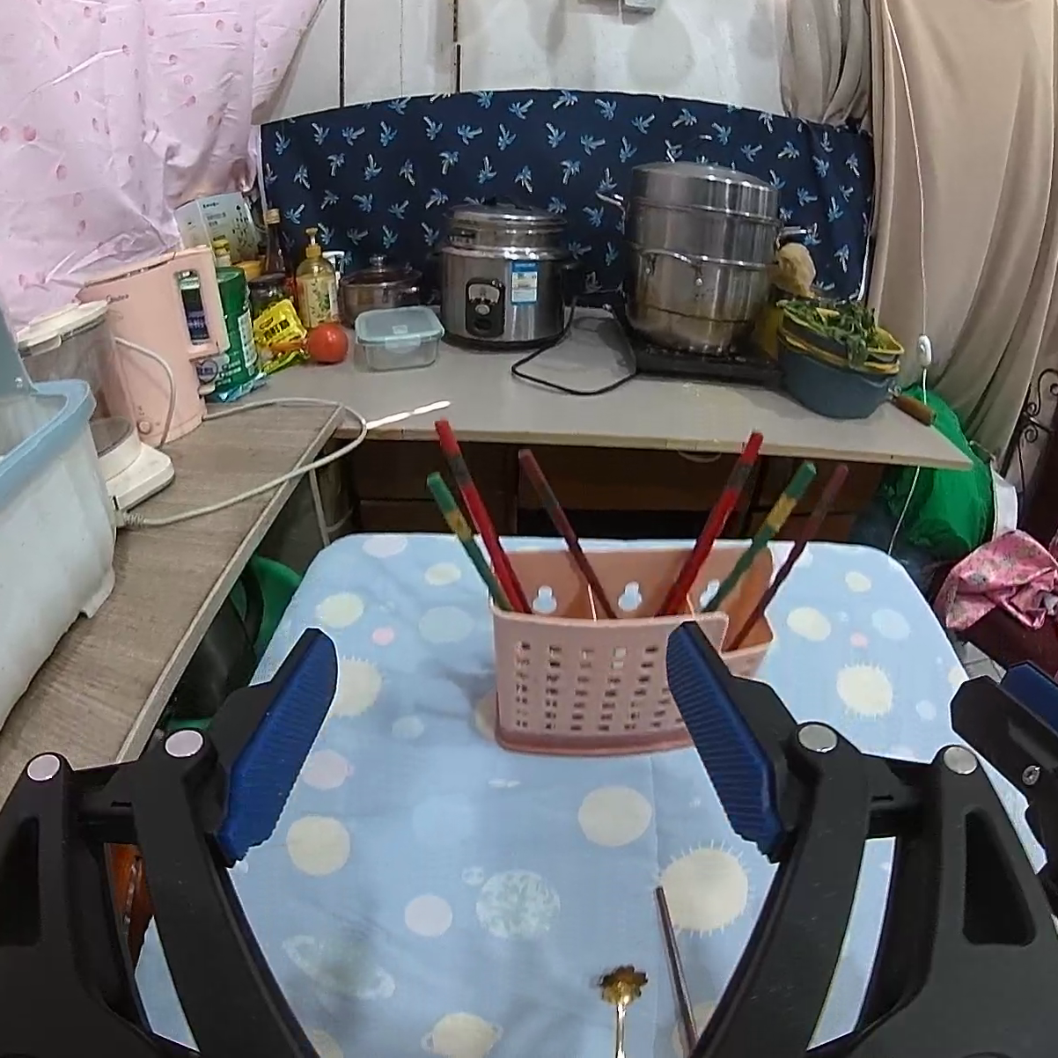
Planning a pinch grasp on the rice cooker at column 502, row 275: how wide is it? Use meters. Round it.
0.23 meters
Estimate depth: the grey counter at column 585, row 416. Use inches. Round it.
30 inches
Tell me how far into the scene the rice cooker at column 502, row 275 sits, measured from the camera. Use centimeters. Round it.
89 centimeters
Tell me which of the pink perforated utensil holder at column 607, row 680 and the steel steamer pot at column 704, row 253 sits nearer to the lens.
the pink perforated utensil holder
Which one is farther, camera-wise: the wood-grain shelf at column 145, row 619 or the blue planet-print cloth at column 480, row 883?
the wood-grain shelf
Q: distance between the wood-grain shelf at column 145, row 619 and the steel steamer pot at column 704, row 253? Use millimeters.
886 millimeters
